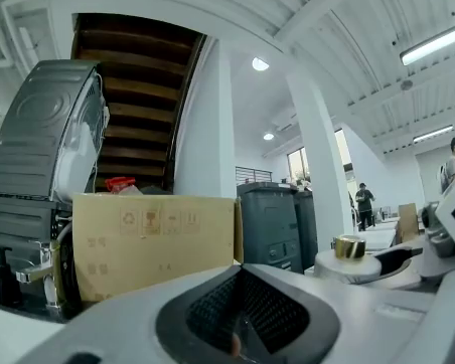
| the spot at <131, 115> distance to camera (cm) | 149.4 |
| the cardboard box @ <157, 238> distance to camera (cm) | 40.3 |
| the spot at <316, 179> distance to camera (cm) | 115.2 |
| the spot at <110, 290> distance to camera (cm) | 30.7 |
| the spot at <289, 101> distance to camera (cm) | 473.7 |
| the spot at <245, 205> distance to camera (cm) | 101.9 |
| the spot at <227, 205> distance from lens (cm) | 54.6 |
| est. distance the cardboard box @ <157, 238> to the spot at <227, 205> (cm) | 26.2 |
